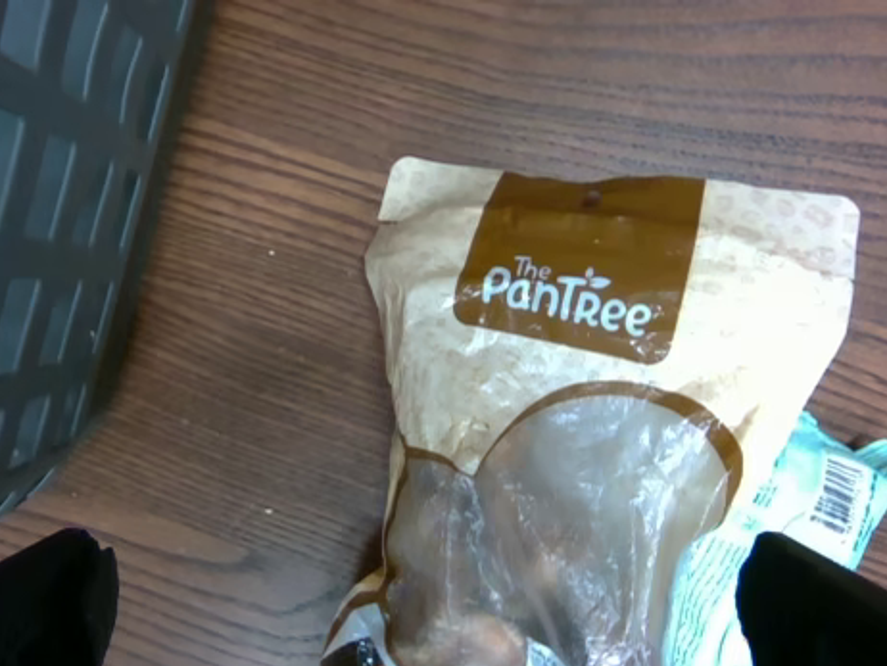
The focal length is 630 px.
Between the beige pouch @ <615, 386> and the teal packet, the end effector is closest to the beige pouch.
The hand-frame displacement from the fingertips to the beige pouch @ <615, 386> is 6.6 centimeters right, 2.4 centimeters down and 9.9 centimeters forward.
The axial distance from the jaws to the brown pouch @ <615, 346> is 10.4 centimeters.
